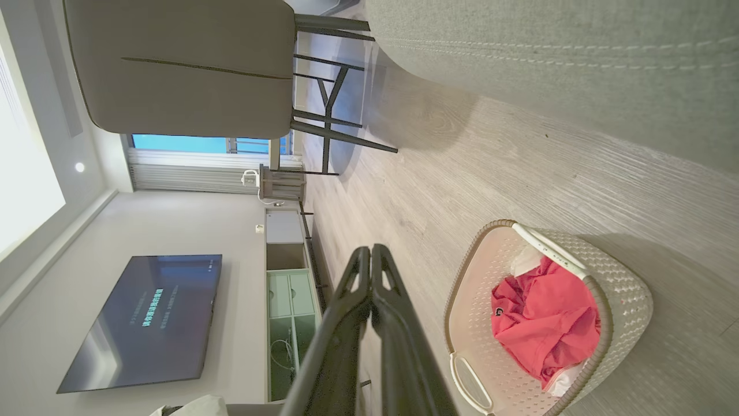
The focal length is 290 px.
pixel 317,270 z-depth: 2.7 meters
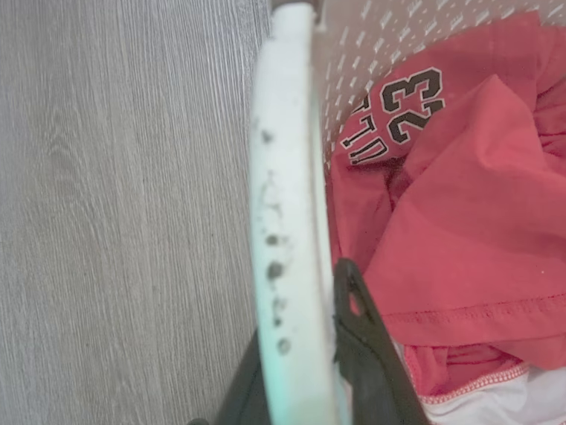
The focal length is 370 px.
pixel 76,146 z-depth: 0.4 meters
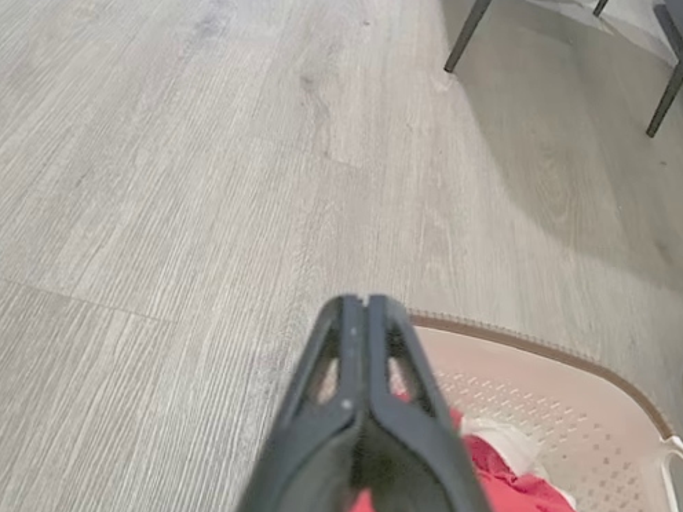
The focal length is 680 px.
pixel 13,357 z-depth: 0.6 meters
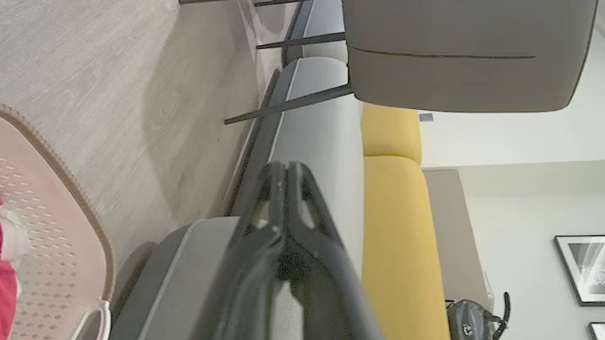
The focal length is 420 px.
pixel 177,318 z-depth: 0.7 meters
